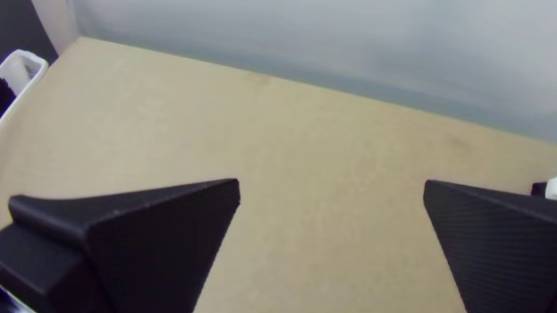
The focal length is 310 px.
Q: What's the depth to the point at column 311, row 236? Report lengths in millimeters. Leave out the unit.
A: 316
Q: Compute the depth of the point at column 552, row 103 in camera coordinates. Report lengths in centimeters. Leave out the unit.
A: 37.2
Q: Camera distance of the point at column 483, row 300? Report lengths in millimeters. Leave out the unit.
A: 63
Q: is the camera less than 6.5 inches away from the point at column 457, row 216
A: yes
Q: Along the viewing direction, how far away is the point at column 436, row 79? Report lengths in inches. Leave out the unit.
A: 18.3
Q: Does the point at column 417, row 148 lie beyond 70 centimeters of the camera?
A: no
